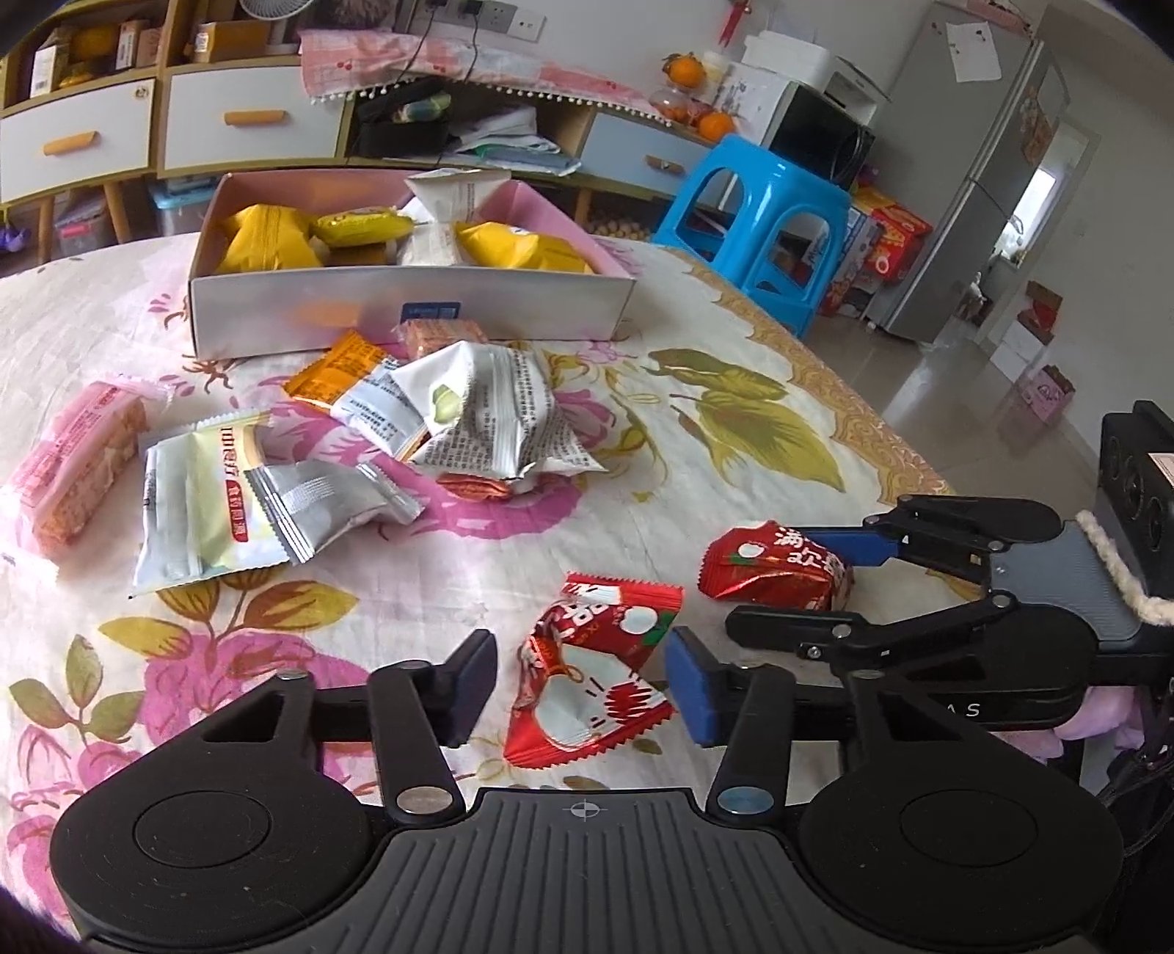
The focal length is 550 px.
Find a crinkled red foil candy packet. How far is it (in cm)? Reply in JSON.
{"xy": [585, 700], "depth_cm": 13.4}
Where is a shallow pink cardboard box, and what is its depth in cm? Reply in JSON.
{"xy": [299, 310], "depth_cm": 22.6}
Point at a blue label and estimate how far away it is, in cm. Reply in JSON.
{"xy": [417, 310], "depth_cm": 25.9}
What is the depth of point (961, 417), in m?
1.745
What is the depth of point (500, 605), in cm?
18.8
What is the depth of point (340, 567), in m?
0.180
